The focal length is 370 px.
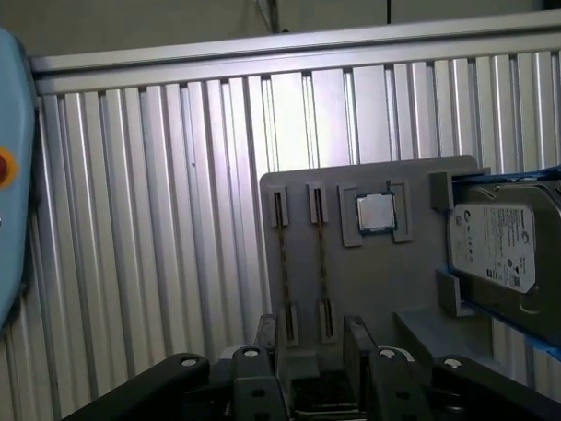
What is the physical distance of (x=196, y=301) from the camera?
356 millimetres

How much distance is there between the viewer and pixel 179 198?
1.160 ft

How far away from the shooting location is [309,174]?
13.46 inches

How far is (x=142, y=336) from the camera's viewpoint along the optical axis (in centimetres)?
35.9

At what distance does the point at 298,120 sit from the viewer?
0.348 m

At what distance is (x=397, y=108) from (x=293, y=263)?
0.178 m

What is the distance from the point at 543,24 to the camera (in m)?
0.338

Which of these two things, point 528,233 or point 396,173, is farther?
point 396,173

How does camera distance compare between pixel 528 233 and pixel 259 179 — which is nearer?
pixel 528 233

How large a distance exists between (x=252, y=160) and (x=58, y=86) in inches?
7.92

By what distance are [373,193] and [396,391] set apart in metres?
0.259

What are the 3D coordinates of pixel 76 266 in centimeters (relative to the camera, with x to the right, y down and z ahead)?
(-20.1, 5.5, 35.8)

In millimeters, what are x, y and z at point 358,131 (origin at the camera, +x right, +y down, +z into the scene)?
(75, -76, 347)

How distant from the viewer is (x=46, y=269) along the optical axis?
0.358 metres

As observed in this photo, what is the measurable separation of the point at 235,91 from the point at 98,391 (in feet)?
1.064

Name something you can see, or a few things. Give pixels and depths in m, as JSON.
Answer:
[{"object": "hard drive", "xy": [506, 247], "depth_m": 0.249}, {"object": "little silver processor", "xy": [377, 212], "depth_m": 0.331}, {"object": "ram", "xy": [321, 265], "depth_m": 0.342}, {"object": "grey holder", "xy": [414, 265], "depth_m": 0.343}]

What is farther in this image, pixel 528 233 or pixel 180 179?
pixel 180 179

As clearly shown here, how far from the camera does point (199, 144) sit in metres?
0.351
